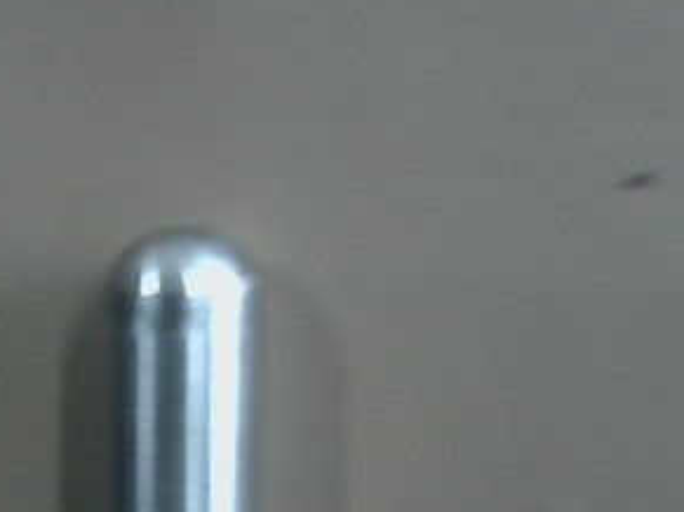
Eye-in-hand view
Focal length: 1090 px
What's the depth of the point at (428, 344) in this frame? (in centimeters) Leave out the unit.
17
Depth estimate for the point at (3, 71), please. (in centimeters) Leave out the unit.
17
What distance is the point at (104, 116) from the camera at? (in centimeters) Leave out the unit.
17
How far is the point at (621, 214) from where the picture was taken? (in centimeters) Leave out the unit.
17
Give an estimate of the distance between the point at (34, 313) and the point at (151, 189). (in centimeters) Leave out the unit.
3
